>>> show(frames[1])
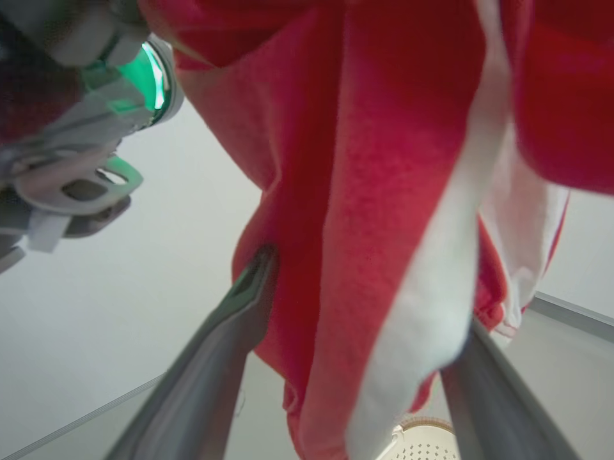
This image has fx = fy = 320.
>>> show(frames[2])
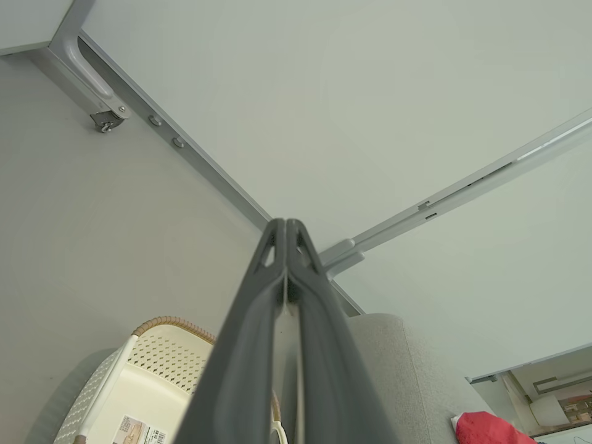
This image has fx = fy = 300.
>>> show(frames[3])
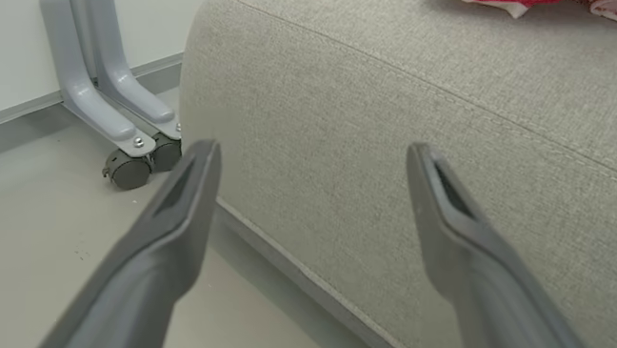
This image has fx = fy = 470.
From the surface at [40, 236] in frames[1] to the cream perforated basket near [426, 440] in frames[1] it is fifty-four centimetres.
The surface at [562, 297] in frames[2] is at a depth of one hundred twelve centimetres.
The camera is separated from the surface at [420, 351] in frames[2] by sixty-seven centimetres.
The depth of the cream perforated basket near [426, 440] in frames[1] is forty-five centimetres.
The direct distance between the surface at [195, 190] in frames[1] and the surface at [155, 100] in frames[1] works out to fifty-five centimetres.
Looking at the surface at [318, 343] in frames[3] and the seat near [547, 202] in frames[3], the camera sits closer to the seat near [547, 202] in frames[3].
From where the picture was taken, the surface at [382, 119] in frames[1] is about seven centimetres away.
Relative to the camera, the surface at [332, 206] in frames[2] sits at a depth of ninety-five centimetres.
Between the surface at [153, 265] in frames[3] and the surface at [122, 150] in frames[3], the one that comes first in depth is the surface at [153, 265] in frames[3].
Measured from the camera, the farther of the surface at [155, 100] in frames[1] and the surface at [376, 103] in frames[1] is the surface at [155, 100] in frames[1].
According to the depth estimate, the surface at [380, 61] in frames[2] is sixty-nine centimetres from the camera.
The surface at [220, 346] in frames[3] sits fifty-one centimetres from the camera.
